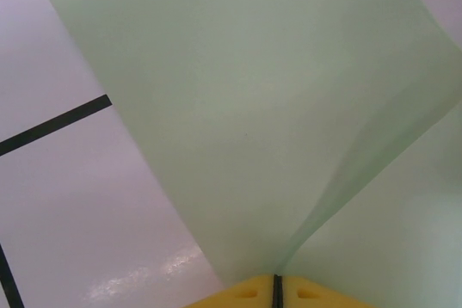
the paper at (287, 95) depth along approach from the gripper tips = 3 cm
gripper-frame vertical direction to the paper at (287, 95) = up
